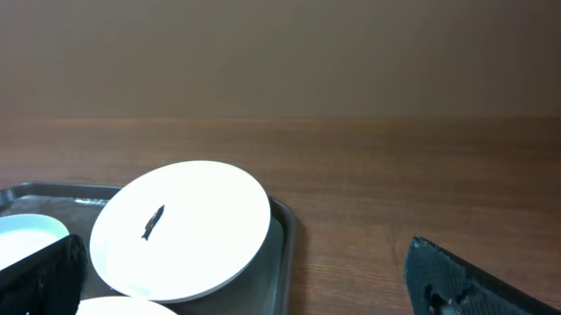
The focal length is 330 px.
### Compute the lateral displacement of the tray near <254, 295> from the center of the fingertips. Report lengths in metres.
right 0.007 m

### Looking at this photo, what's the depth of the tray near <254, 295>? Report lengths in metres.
0.285 m

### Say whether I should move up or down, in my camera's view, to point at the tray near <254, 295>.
down

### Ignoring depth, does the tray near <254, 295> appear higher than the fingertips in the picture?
no

